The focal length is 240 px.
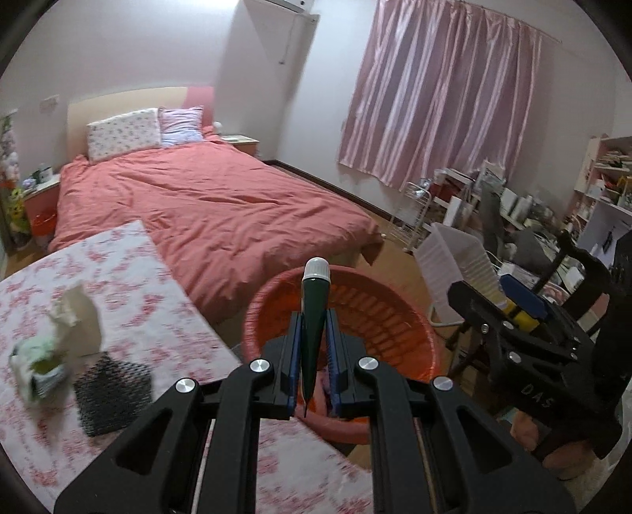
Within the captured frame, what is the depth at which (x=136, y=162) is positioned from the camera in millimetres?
1286

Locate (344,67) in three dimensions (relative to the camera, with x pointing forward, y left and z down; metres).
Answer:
(2.110, -0.333, -2.135)

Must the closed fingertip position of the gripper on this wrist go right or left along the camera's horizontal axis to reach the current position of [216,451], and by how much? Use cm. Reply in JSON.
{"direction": "left", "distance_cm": 2.3}

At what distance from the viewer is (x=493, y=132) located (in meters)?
1.447

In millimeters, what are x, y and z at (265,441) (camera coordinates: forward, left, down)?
(168, 44, 162)

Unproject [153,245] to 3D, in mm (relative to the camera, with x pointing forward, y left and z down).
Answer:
(334, 263, -21)

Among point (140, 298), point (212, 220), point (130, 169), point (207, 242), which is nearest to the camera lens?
point (140, 298)

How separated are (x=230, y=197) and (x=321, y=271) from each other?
110.3 centimetres

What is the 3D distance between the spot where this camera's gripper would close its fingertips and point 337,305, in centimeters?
31.9

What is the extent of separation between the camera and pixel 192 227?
0.836 m

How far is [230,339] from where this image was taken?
0.705 m

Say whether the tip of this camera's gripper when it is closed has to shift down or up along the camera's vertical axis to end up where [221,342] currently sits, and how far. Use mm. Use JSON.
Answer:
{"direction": "down", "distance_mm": 58}

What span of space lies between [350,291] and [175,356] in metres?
0.304

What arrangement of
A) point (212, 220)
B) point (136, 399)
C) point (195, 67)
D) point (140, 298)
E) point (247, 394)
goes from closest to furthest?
1. point (247, 394)
2. point (136, 399)
3. point (140, 298)
4. point (212, 220)
5. point (195, 67)

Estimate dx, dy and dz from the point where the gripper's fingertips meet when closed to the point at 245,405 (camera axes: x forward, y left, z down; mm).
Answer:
(-74, 19, 6)

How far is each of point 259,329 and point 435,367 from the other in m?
0.244

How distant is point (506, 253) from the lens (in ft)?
3.204

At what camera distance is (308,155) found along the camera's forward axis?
284.4 centimetres

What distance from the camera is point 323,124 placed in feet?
8.379

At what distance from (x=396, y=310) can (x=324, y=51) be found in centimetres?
311.1

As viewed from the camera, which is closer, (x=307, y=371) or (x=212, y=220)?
(x=307, y=371)

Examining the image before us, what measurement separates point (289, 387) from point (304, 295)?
5.6cm

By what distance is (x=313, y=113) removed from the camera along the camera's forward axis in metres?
2.578

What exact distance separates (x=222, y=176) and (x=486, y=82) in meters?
2.295

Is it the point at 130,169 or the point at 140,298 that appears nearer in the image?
the point at 140,298

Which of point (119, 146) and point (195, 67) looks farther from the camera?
point (195, 67)

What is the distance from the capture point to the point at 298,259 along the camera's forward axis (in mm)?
854
